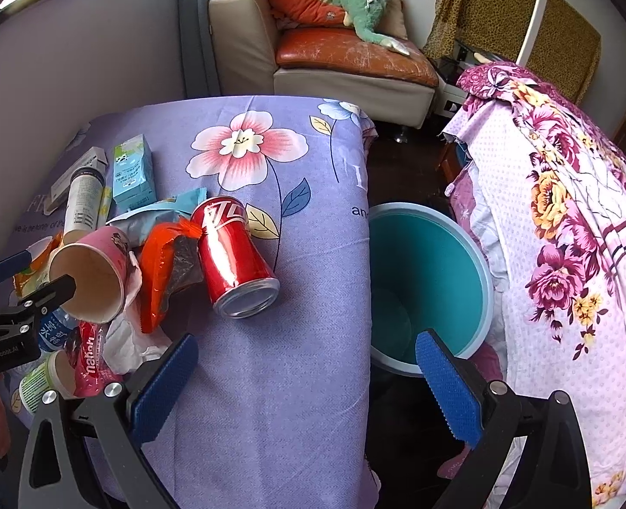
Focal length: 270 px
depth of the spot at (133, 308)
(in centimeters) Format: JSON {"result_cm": 17}
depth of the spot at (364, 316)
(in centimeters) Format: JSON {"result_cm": 23}
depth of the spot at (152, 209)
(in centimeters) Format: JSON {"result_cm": 24}
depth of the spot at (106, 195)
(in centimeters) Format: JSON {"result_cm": 26}
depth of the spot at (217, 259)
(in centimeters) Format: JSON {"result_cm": 19}
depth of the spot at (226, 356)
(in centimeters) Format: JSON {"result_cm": 20}
